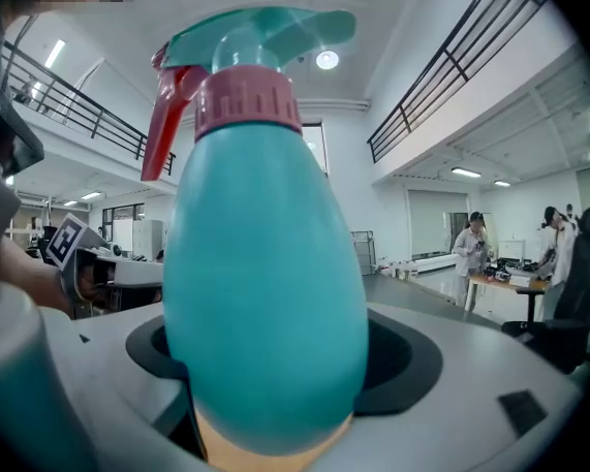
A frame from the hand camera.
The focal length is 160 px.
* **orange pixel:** can't see any orange
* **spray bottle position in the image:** (262, 273)
